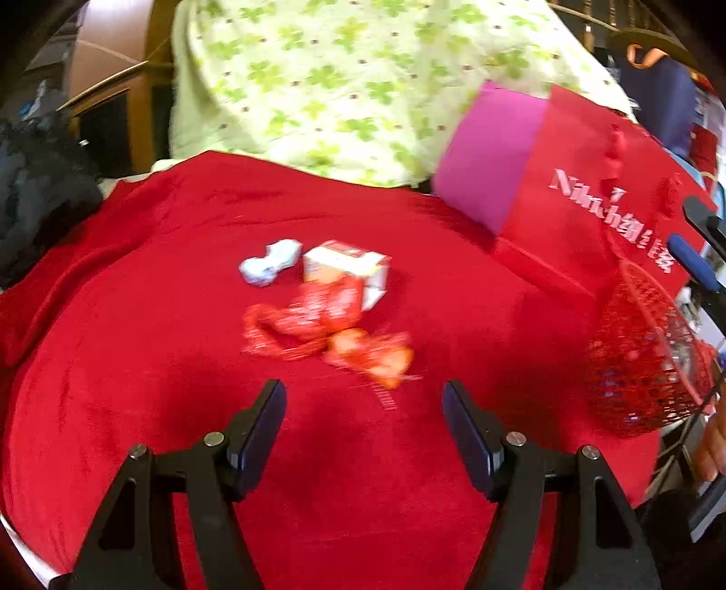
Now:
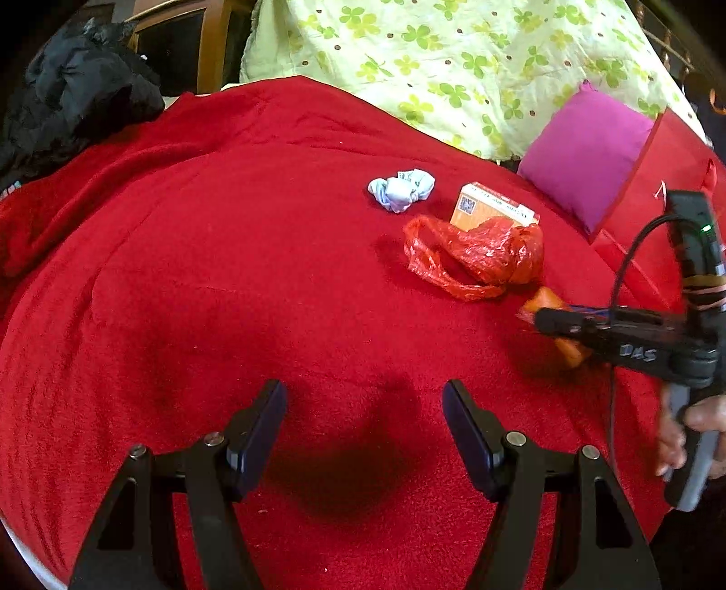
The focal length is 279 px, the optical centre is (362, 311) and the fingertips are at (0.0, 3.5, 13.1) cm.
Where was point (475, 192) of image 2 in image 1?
[320, 255]
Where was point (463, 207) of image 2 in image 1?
[312, 270]
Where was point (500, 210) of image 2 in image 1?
[339, 266]
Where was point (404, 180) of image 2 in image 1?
[268, 256]
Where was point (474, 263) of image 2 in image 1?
[290, 331]
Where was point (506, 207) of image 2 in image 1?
[346, 261]
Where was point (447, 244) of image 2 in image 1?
[270, 319]
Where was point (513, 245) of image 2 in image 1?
[323, 307]
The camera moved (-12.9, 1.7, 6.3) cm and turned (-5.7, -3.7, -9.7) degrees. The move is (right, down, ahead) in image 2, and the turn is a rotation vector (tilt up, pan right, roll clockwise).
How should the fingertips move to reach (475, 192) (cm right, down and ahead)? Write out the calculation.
Same point in image 1: (320, 255)
Lens distortion: too large to triangulate
Estimated depth ≈ 23.7 cm
Right of the camera ≈ 11.0 cm
Down from the camera ≈ -11.5 cm
Offset = (right, down, depth) − fingertips = (11.0, -11.5, 23.7) − (0.0, 3.5, 13.1) = (11.0, -15.0, 10.6) cm
Between the fingers? no
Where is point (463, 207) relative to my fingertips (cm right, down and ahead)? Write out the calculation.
Same point in image 1: (312, 270)
Lens distortion: too large to triangulate
Estimated depth ≈ 25.0 cm
Right of the camera ≈ 10.0 cm
Down from the camera ≈ -10.3 cm
Offset = (right, down, depth) − fingertips = (10.0, -10.3, 25.0) − (0.0, 3.5, 13.1) = (10.0, -13.8, 11.9) cm
Between the fingers? no
